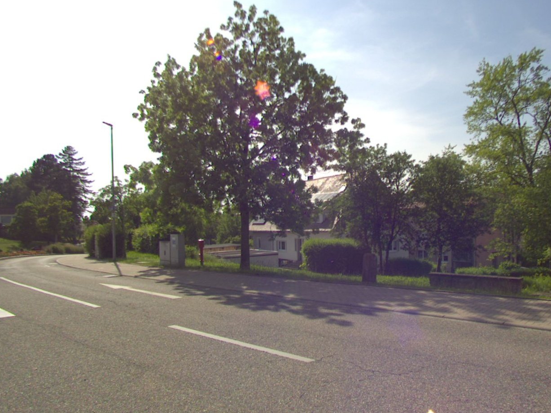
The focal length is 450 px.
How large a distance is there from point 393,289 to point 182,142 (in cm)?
1009

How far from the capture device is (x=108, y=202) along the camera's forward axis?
30.7m

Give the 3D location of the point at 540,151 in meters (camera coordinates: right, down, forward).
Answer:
(18.34, -3.72, 29.86)

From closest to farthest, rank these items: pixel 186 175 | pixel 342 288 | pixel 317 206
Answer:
pixel 342 288 < pixel 317 206 < pixel 186 175

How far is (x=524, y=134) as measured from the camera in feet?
106

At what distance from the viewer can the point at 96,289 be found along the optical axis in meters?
12.8

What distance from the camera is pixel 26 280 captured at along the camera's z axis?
16210 mm

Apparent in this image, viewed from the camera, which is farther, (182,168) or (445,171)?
(445,171)

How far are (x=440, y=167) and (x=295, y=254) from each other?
26177 millimetres

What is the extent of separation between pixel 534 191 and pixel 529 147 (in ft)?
11.7

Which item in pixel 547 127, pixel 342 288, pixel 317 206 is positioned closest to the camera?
pixel 342 288

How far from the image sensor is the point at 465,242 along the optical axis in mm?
28425

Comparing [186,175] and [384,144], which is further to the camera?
[384,144]

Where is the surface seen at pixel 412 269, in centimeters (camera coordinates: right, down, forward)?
(809, 362, 2577)

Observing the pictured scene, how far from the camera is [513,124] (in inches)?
1289

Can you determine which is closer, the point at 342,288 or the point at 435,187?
the point at 342,288

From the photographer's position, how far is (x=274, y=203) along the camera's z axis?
17.7 metres

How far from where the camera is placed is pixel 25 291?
41.5 ft

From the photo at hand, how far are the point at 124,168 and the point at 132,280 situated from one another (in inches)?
317

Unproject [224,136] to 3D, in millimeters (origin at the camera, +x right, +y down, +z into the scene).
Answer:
(-1985, -2656, 18020)

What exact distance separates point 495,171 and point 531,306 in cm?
2927

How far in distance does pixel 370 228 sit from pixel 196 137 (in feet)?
41.9

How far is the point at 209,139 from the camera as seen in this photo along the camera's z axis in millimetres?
18909
